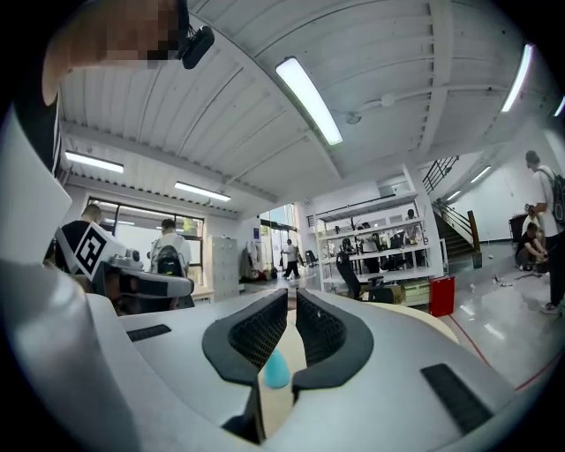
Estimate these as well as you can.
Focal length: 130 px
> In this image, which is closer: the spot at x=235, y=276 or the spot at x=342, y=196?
spot at x=235, y=276
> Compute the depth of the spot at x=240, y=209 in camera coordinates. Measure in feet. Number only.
15.0
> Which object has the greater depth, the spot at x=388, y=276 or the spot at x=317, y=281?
spot at x=317, y=281
